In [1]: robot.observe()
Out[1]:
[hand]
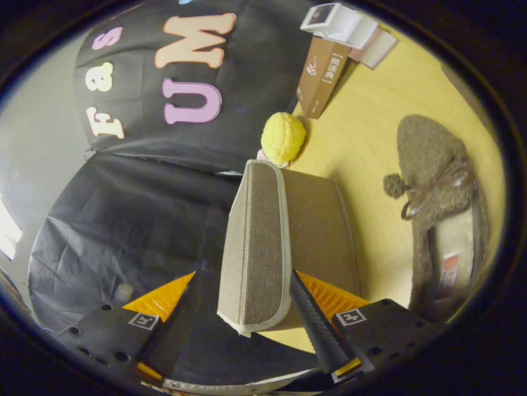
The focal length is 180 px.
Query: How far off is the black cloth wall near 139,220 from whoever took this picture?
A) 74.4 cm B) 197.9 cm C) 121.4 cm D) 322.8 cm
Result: A) 74.4 cm
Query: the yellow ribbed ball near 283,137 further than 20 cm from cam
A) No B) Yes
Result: B) Yes
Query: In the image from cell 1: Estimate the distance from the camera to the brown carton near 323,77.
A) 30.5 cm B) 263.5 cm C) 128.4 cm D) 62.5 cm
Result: A) 30.5 cm
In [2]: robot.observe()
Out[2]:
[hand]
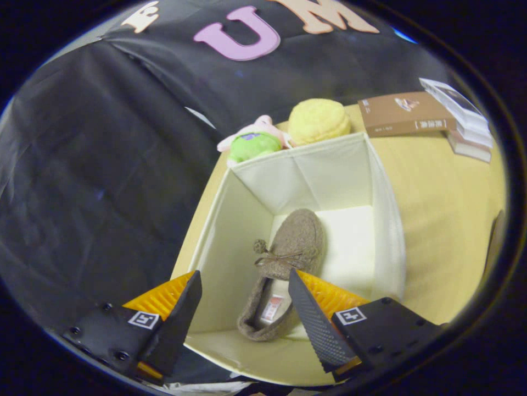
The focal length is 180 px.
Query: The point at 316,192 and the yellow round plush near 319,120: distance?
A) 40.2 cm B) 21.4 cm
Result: B) 21.4 cm
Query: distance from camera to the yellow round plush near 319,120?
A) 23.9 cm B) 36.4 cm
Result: B) 36.4 cm
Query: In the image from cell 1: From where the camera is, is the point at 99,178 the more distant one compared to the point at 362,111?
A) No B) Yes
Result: B) Yes
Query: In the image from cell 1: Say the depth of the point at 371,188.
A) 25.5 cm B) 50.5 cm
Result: A) 25.5 cm
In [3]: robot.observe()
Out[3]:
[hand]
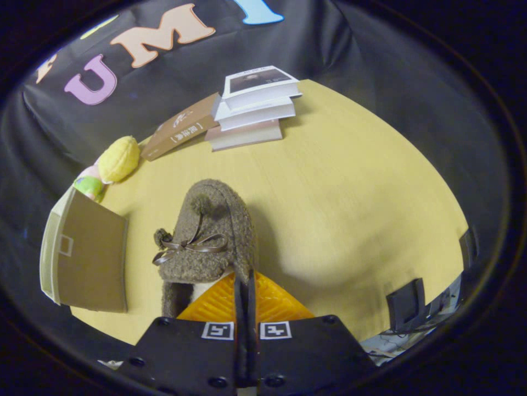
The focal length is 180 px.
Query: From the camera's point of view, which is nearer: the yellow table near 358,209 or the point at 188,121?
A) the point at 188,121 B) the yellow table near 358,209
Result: B) the yellow table near 358,209
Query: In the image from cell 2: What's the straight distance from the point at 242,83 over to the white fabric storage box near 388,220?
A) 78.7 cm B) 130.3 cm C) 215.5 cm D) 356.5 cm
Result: A) 78.7 cm
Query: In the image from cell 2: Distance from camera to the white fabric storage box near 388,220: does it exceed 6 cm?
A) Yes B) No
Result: A) Yes
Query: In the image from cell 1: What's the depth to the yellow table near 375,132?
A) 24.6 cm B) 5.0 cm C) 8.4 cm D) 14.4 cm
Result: A) 24.6 cm
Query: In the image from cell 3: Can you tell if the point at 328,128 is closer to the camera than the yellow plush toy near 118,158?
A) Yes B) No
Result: A) Yes
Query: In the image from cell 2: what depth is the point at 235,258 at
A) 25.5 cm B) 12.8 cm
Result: A) 25.5 cm
